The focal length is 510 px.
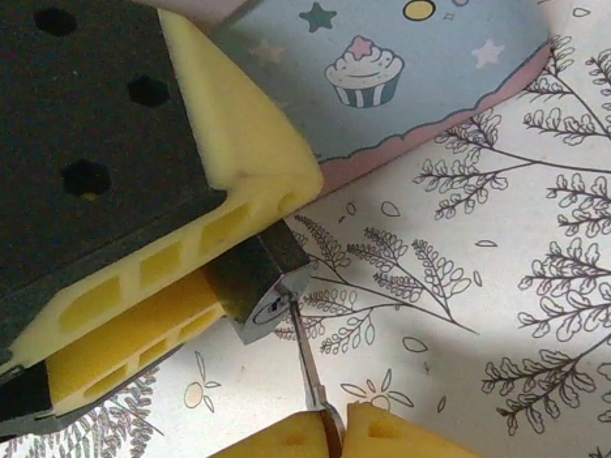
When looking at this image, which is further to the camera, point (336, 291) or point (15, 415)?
point (336, 291)

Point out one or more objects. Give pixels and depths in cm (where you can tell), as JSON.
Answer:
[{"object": "padlock", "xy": [259, 290], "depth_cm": 9.8}, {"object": "pale blue tin", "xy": [426, 11], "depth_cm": 10.2}, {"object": "key", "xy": [308, 373]}, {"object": "table", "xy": [609, 272], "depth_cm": 9.2}]

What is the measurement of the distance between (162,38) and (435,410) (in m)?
0.086

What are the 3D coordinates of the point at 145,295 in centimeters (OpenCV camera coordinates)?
(-2.6, 1.1, 8.4)

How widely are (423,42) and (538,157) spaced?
36 millimetres

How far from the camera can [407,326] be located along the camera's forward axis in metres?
0.115

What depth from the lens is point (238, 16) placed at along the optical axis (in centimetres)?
9.8

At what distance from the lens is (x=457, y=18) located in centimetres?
10.4

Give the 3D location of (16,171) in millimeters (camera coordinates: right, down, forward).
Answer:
(-35, -7, 63)

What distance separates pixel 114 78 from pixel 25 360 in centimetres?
4.2

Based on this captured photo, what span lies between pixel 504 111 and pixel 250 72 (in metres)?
0.061

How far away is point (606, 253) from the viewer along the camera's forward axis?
9.3cm

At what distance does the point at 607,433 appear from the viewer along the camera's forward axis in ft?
0.268

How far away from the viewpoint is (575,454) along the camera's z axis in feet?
0.275

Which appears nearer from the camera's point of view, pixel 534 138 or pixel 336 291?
pixel 534 138

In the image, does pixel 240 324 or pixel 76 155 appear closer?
pixel 76 155

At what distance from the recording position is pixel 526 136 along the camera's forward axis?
4.52 inches

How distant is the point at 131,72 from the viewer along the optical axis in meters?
0.076
